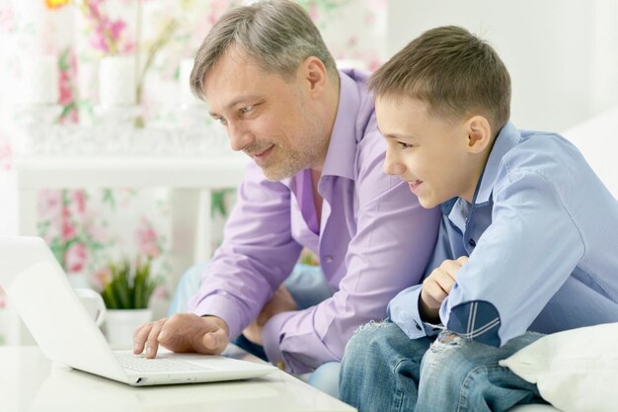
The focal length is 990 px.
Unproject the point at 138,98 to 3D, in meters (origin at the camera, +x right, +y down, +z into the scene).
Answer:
(-0.53, -0.33, 3.05)

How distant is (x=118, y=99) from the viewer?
288 cm

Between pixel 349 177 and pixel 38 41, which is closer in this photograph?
pixel 349 177

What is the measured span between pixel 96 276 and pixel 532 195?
220 centimetres

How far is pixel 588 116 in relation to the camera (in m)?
2.72

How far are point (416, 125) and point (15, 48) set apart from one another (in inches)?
76.8

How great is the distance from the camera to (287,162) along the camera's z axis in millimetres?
1807

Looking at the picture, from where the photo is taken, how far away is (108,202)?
324 centimetres

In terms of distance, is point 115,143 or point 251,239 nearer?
point 251,239

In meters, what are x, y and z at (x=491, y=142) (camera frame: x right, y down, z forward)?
(0.26, -0.09, 1.42)

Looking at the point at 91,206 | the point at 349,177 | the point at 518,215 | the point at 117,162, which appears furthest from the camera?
the point at 91,206

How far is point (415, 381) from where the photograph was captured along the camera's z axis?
139 cm

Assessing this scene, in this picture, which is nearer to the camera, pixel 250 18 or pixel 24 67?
pixel 250 18

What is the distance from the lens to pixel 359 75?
1951 mm

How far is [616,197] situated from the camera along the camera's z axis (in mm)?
1802

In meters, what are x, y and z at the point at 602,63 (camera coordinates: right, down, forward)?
(0.79, -0.38, 2.66)

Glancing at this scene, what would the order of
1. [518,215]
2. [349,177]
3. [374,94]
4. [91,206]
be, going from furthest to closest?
[91,206] → [349,177] → [374,94] → [518,215]

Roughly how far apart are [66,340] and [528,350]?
0.61m

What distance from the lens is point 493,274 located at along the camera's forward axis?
1175mm

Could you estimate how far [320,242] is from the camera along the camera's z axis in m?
1.86

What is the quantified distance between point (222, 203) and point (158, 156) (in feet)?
1.54

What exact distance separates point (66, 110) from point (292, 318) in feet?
5.33

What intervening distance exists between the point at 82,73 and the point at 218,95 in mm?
1475
